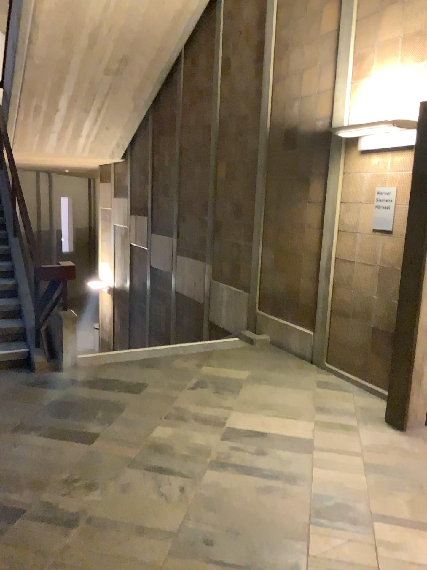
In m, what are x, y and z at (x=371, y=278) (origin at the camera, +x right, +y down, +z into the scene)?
(1.34, 0.00, 3.99)

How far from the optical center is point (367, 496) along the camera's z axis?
2.54m

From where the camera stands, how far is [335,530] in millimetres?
2266

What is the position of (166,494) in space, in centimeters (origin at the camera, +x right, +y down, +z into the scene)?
(-24, 113, 249)

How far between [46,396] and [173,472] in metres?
1.41

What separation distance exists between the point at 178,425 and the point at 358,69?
10.6 ft

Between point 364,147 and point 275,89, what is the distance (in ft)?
4.76

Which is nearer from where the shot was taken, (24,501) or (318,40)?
(24,501)

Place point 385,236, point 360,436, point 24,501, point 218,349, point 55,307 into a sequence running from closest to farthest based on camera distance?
1. point 24,501
2. point 360,436
3. point 385,236
4. point 55,307
5. point 218,349

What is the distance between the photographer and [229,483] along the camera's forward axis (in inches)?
103

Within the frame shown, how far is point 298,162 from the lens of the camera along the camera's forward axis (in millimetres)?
4770

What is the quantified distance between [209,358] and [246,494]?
2.17 meters

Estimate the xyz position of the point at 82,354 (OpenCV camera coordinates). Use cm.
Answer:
(-128, 74, 466)

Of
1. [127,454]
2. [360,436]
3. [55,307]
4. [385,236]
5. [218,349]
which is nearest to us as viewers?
[127,454]

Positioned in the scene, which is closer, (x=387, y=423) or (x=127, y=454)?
(x=127, y=454)

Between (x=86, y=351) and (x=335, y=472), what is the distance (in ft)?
9.30

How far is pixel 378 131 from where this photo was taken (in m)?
3.80

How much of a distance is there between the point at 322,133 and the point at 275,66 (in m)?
1.04

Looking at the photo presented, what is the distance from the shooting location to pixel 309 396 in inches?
151

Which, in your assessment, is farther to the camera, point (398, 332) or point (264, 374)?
point (264, 374)

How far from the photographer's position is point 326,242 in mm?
4418

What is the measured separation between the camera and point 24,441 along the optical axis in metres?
2.96

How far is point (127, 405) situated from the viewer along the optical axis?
3.51 m
